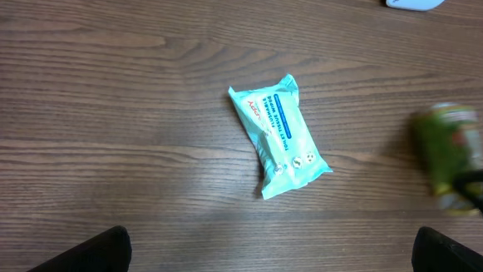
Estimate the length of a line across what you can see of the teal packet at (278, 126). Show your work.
Actual size ≈ 11.3 cm
Edges: (265, 87), (299, 187)
Size in pixels = √((299 - 265)² + (187 - 87)²) = 106 px
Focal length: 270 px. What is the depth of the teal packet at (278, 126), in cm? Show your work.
Depth = focal length · actual size / size in pixels = 270 · 11.3 / 106 = 28.8 cm
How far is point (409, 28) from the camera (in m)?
0.389
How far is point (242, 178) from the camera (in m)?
0.302
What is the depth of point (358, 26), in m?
0.367
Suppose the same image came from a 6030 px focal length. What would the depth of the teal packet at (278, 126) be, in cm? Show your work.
Depth = focal length · actual size / size in pixels = 6030 · 11.3 / 106 = 642.8 cm
